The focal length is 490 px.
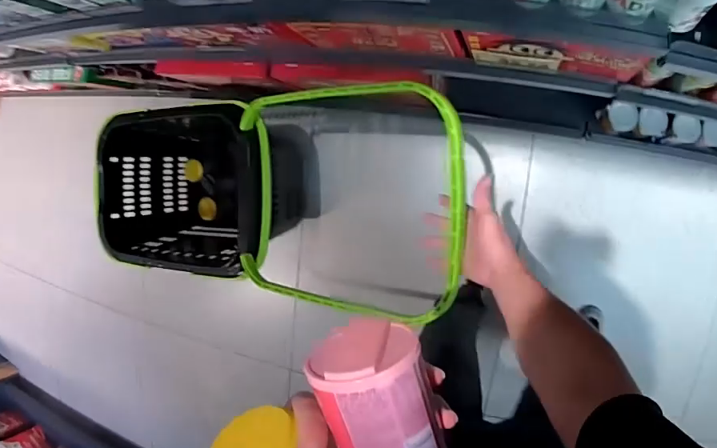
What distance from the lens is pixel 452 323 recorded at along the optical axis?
0.994 metres

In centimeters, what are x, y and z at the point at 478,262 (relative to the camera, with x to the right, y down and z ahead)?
(15.8, 5.1, 63.6)

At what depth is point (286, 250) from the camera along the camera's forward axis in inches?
54.41

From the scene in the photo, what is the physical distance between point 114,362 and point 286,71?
4.217 ft

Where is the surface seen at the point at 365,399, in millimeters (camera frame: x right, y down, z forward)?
(4, 91, 245)

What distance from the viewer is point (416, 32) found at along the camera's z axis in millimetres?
618

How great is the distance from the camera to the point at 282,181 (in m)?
1.207

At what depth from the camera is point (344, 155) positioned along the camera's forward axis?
1.301 m

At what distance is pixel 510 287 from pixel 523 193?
2.202 ft

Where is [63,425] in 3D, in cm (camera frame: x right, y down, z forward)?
(-127.2, 86.9, 170.8)

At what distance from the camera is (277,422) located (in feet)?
0.886

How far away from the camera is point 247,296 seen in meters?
1.431

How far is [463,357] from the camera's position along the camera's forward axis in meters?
0.869

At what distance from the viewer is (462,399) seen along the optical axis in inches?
29.37
